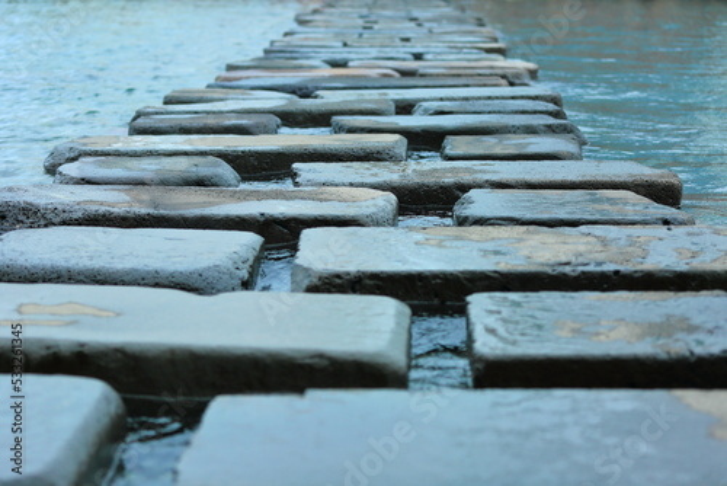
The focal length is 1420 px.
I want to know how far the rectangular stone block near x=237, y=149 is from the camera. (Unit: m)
3.563 meters

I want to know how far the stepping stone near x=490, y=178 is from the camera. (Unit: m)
3.275 meters

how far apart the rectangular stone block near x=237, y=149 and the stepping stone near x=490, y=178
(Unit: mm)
678 millimeters

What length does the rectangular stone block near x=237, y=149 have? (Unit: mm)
890 millimeters

